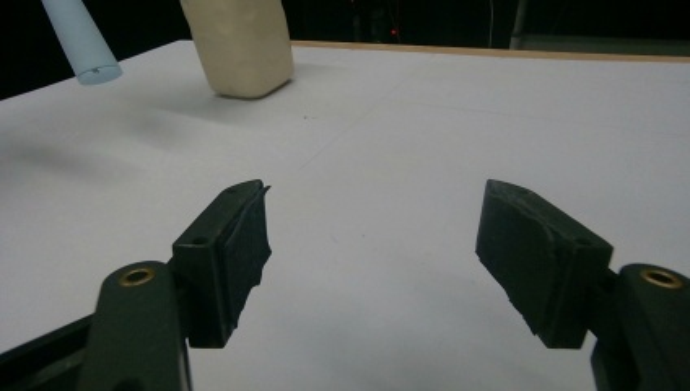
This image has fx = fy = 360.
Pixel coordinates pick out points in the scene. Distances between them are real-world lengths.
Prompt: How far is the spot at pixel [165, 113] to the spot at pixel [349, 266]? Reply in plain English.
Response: Measured in 3D, the distance from the spot at pixel [165, 113] to the spot at pixel [349, 266] is 30.3 centimeters.

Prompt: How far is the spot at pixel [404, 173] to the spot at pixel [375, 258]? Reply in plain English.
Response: Measured in 3D, the distance from the spot at pixel [404, 173] to the spot at pixel [375, 258] is 7.8 centimeters.

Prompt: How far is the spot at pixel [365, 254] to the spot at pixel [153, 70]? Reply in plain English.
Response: Measured in 3D, the distance from the spot at pixel [365, 254] to the spot at pixel [153, 70] is 49.5 centimeters.

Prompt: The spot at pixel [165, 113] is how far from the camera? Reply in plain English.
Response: Along the camera's viewing axis, the spot at pixel [165, 113] is 37.8 centimeters out.

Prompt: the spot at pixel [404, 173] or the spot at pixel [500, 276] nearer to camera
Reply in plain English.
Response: Between the spot at pixel [500, 276] and the spot at pixel [404, 173], the nearer to the camera turns out to be the spot at pixel [500, 276].

